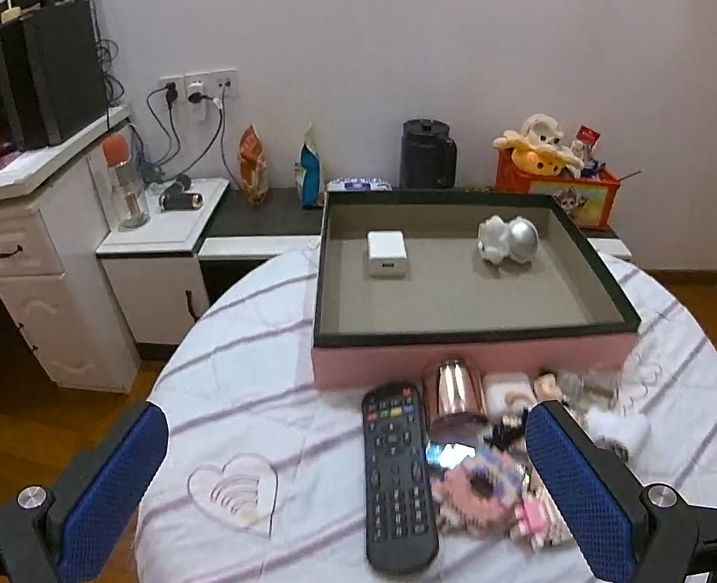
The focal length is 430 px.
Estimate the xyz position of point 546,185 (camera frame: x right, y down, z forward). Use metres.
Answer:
(0.503, -0.278, 1.054)

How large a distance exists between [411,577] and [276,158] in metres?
1.22

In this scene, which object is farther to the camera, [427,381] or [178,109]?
[178,109]

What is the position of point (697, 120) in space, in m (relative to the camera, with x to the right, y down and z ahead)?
(1.230, -0.599, 1.109)

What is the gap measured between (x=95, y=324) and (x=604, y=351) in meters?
1.15

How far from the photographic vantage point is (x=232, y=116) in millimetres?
1172

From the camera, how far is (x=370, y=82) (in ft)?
3.67

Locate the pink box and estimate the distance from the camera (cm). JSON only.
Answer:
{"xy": [395, 363], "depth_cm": 32.7}

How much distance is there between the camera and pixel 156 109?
1.13 meters

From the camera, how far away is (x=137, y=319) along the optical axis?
116.2cm

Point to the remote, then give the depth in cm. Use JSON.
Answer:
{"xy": [397, 480], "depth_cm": 26.6}

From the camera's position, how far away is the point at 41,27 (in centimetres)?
67.5

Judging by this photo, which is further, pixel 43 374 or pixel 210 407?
pixel 43 374

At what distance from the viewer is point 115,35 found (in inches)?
38.50

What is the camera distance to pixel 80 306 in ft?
3.09

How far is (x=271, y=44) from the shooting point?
1.04m

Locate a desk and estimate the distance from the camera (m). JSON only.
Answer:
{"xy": [22, 168], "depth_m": 0.751}

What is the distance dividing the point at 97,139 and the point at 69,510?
1.22 metres

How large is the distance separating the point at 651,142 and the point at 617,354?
50.82 inches

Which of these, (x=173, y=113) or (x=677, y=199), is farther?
(x=677, y=199)
